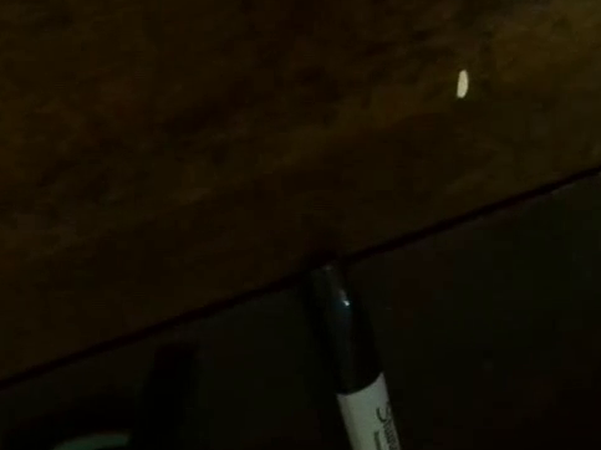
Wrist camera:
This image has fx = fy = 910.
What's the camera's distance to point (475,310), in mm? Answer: The camera is 336 mm from point (475,310).
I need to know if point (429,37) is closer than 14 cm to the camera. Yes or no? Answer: no
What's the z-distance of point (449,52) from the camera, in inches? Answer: Approximately 12.0 in.
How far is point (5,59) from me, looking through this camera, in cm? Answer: Point (5,59) sits about 29.8 cm away.
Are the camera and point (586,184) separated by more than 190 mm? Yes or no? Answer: yes
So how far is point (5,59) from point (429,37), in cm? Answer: approx 13.9 cm
